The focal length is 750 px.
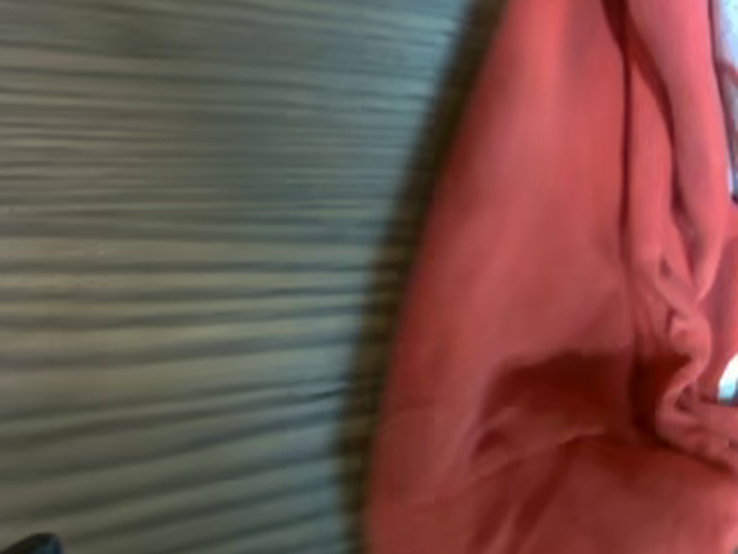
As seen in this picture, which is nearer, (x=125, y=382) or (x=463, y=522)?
(x=125, y=382)

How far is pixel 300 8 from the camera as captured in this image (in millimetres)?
135

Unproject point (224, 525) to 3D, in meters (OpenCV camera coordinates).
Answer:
(-0.031, 0.054, 0.163)

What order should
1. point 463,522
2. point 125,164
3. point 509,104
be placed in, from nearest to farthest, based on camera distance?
point 125,164 < point 509,104 < point 463,522

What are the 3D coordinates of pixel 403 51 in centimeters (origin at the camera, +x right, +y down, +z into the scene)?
(0.7, -4.4, 14.7)

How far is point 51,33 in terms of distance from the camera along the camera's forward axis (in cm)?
11.9

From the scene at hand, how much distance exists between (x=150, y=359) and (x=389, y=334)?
5.2 cm

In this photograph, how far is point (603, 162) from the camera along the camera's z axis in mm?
173

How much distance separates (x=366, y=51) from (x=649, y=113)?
2.72 inches

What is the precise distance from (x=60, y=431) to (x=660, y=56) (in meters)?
0.143

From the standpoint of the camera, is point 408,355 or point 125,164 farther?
point 408,355

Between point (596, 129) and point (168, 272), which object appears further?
point (596, 129)

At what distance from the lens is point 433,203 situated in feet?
0.529

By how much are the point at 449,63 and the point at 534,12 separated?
0.020m

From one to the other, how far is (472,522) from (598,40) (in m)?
0.120

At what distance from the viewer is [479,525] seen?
0.186 m

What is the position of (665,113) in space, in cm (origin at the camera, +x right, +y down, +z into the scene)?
(6.8, -3.8, 16.8)

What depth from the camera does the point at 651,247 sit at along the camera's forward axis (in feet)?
0.591

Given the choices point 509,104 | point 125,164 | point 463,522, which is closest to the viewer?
point 125,164

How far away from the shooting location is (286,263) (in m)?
0.150

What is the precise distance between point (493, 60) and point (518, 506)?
0.364 ft

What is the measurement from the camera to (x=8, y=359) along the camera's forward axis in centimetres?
13.1

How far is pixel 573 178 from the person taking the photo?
0.558ft
